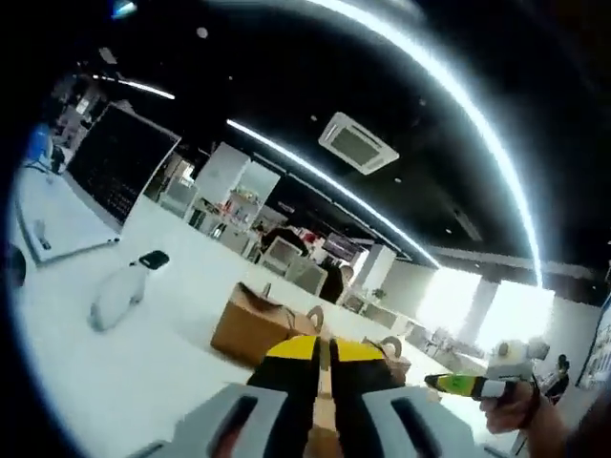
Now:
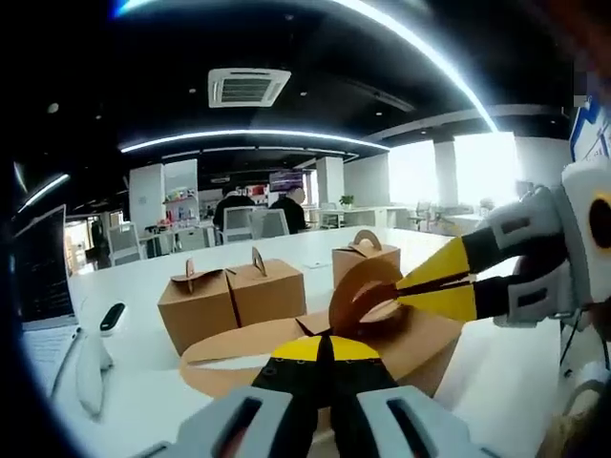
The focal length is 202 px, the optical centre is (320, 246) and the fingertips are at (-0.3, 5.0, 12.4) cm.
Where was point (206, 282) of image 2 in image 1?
[271, 309]
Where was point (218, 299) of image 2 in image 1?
[278, 328]
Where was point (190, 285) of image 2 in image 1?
[259, 303]
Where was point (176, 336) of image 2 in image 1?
[221, 331]
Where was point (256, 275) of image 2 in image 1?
[310, 328]
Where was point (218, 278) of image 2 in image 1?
[279, 310]
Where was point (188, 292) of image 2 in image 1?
[256, 307]
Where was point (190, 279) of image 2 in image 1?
[266, 300]
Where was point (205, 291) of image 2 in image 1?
[271, 316]
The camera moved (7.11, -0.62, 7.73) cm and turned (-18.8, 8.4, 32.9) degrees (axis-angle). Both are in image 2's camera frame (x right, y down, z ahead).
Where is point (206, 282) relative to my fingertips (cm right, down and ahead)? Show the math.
Same point in image 1: (271, 309)
Lens distortion: too large to triangulate
Estimated depth ≈ 23.6 cm
Right of the camera ≈ -15.2 cm
Down from the camera ≈ 4.9 cm
From the fingertips = (right, down, depth) - fingertips = (-15.2, 4.9, 23.6) - (-0.3, 5.0, 12.4) = (-14.9, -0.1, 11.2) cm
Between the fingers? no
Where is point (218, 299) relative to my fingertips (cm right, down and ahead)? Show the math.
Same point in image 1: (278, 328)
Lens distortion: too large to triangulate
Estimated depth ≈ 21.2 cm
Right of the camera ≈ -12.2 cm
Down from the camera ≈ 6.3 cm
From the fingertips = (right, down, depth) - fingertips = (-12.2, 6.3, 21.2) - (-0.3, 5.0, 12.4) = (-11.9, 1.3, 8.8) cm
Between the fingers? no
